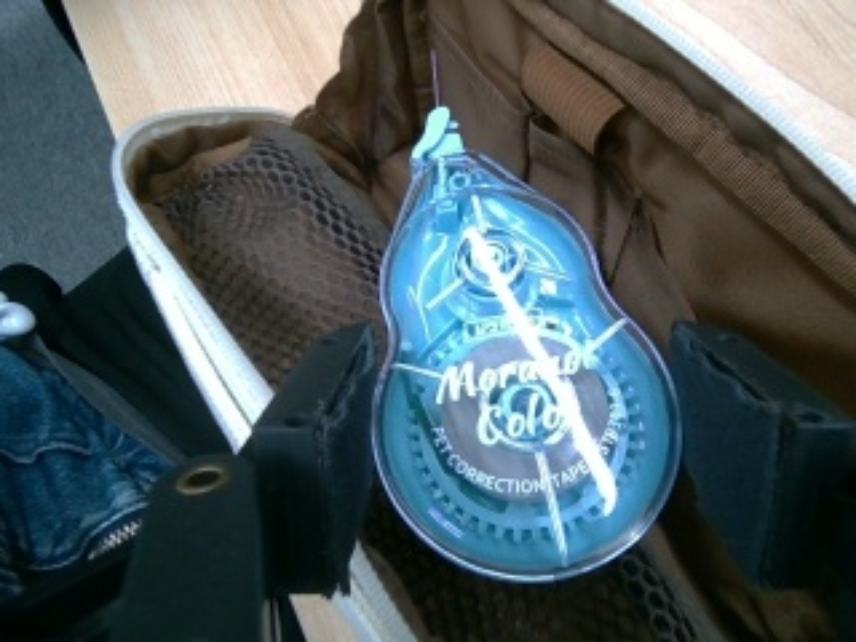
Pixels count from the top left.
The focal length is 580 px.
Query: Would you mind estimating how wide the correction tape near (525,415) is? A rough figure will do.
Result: 0.04 m
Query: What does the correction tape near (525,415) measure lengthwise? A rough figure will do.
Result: 0.06 m
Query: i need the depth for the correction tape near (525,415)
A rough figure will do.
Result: 0.08 m
